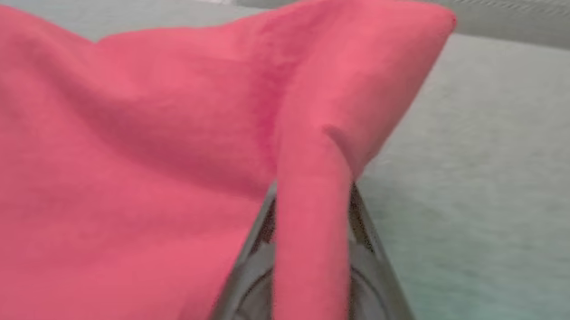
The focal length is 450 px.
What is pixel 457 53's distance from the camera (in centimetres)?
23.7

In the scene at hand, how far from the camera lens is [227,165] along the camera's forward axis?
0.113 metres

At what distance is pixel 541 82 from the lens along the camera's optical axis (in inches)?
8.42

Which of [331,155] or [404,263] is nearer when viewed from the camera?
[331,155]

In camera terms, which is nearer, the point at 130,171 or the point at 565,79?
the point at 130,171

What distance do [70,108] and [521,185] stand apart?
15.2 cm

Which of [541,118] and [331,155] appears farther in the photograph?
[541,118]

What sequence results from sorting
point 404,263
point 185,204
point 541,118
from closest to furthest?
point 185,204
point 404,263
point 541,118

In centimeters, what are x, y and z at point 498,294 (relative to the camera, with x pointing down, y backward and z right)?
(3.9, -12.8, 6.3)

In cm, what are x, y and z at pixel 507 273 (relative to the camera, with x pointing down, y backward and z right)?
(3.5, -13.3, 6.8)

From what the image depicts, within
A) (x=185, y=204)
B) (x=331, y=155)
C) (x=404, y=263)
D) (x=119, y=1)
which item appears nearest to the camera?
(x=331, y=155)

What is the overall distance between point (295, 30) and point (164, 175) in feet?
0.170

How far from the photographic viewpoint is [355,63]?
0.318 feet

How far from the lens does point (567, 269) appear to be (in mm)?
133

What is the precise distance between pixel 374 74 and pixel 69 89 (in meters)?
0.086

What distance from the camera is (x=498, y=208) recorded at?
0.150 m

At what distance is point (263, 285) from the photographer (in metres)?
0.073

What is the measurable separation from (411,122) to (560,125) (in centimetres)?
6.6

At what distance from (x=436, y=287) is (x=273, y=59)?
0.081 meters

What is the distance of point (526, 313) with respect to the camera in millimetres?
124

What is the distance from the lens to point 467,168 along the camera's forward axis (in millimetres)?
166

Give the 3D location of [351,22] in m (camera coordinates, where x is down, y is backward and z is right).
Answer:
(-0.035, -0.111, 0.017)
